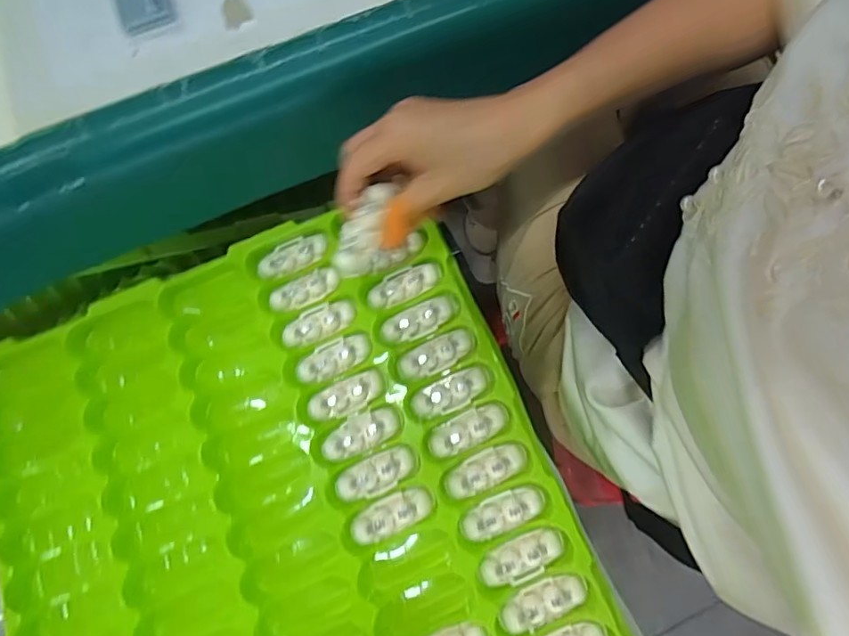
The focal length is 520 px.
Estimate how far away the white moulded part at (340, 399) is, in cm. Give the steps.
Opposite edges: (306, 413), (384, 382)
True size: about 6.5 cm
Size in pixels = sqrt((384 - 306)^2 + (413 - 382)^2) = 84 px
Depth = focal length * true size / size in pixels = 520 * 6.5 / 84 = 40.2 cm
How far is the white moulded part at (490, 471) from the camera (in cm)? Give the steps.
Opposite edges: (444, 490), (526, 451)
True size: about 6.7 cm
Size in pixels = sqrt((526 - 444)^2 + (490 - 451)^2) = 91 px
Depth = focal length * true size / size in pixels = 520 * 6.7 / 91 = 38.3 cm
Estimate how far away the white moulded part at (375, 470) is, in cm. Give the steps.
Opposite edges: (336, 495), (414, 456)
True size: about 6.6 cm
Size in pixels = sqrt((414 - 336)^2 + (495 - 456)^2) = 87 px
Depth = focal length * true size / size in pixels = 520 * 6.6 / 87 = 39.4 cm
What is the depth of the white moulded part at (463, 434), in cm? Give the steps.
Opposite edges: (428, 450), (506, 411)
True size: about 6.6 cm
Size in pixels = sqrt((506 - 428)^2 + (450 - 411)^2) = 87 px
Depth = focal length * true size / size in pixels = 520 * 6.6 / 87 = 39.4 cm
